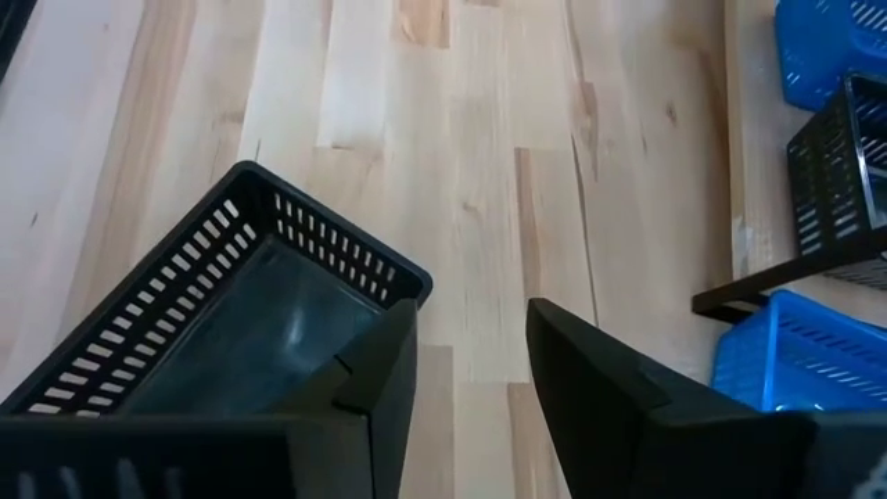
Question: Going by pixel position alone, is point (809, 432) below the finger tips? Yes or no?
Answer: Yes.

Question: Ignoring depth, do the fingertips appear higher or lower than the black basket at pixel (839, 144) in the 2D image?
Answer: Lower.

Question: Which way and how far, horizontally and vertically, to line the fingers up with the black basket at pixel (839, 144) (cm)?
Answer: Right 19.5 centimetres and up 2.4 centimetres.

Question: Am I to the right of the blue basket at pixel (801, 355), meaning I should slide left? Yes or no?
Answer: No.

